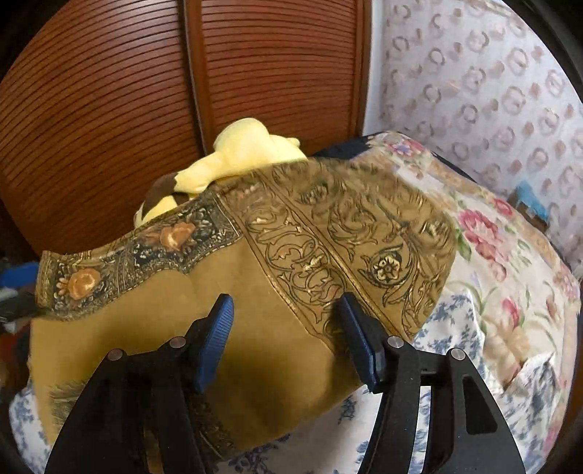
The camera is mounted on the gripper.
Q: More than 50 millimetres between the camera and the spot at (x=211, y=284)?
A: yes
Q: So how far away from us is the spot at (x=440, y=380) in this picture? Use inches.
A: 2.1 inches
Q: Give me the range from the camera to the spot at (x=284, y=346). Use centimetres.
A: 9.2 centimetres
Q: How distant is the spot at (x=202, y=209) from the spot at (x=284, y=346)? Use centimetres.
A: 11.9 centimetres
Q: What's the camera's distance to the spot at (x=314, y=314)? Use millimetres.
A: 104 millimetres
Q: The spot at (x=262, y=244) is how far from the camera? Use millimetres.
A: 131 millimetres
